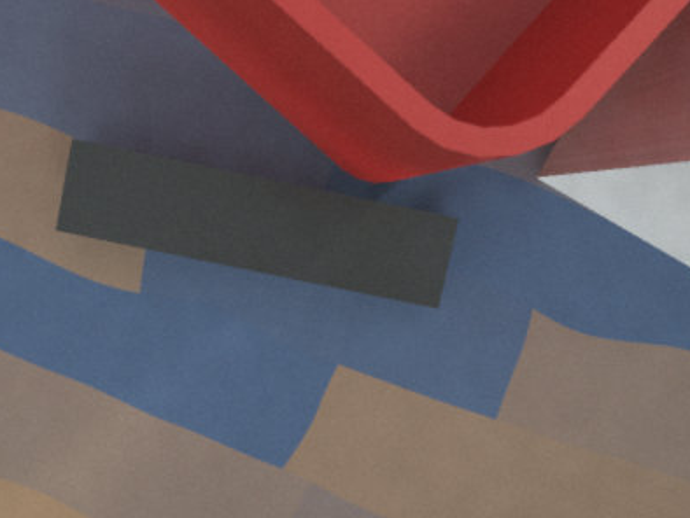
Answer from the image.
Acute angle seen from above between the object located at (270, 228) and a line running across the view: 12 deg
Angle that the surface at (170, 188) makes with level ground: 0 deg
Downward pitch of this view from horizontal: 83 deg
